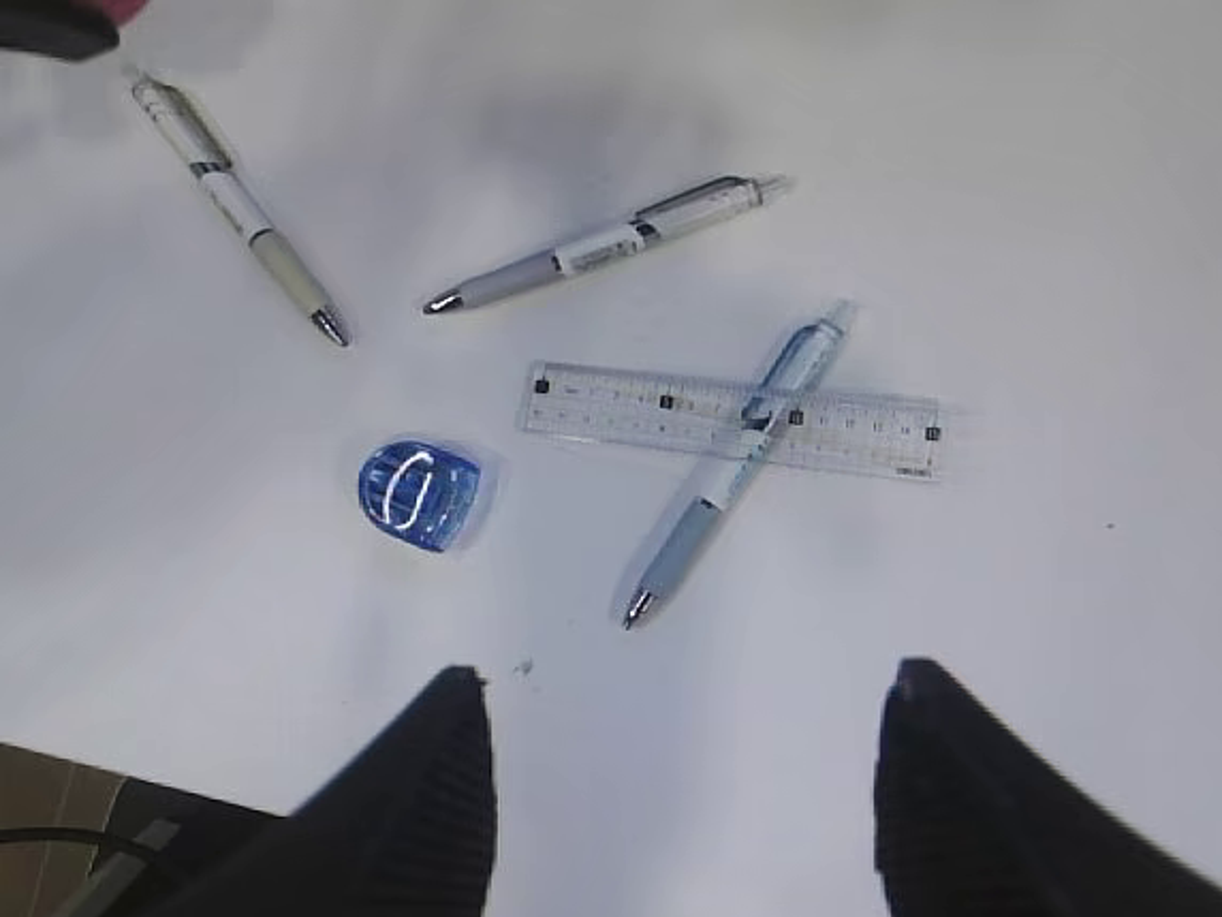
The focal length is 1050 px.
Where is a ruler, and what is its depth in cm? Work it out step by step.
Position in the image: (847, 432)
Opposite edges: (525, 398), (941, 442)
Apparent span = sqrt((941 - 525)^2 + (442 - 398)^2) = 418 px
Real span ≈ 15.9 cm
Depth = focal length * real span / apparent span = 1050 * 15.9 / 418 = 39.9 cm
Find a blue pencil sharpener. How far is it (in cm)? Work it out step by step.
Position in the image: (419, 490)
Opposite edges: (361, 468), (471, 514)
Apparent span = sqrt((471 - 361)^2 + (514 - 468)^2) = 119 px
Real span ≈ 4.3 cm
Depth = focal length * real span / apparent span = 1050 * 4.3 / 119 = 37.9 cm
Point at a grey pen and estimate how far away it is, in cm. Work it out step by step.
Position in the image: (718, 201)
Opposite edges: (424, 311), (782, 177)
Apparent span = sqrt((782 - 424)^2 + (311 - 177)^2) = 382 px
Real span ≈ 14.9 cm
Depth = focal length * real span / apparent span = 1050 * 14.9 / 382 = 41.0 cm
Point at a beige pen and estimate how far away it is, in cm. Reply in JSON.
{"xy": [163, 101], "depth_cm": 42.0}
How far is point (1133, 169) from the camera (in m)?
0.408
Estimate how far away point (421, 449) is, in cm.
38.7
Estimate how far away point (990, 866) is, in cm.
8.4
